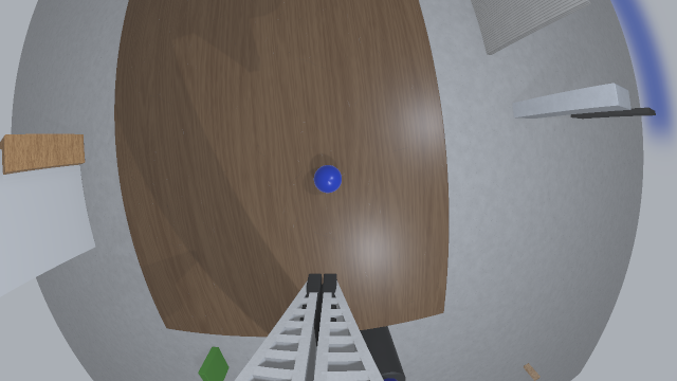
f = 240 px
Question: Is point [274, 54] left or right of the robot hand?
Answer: left

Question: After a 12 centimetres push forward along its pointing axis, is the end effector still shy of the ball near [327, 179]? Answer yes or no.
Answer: Yes.

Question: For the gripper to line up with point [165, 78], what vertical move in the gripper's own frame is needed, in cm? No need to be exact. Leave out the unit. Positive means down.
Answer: -18

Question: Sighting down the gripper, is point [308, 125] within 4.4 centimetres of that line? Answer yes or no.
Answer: No.

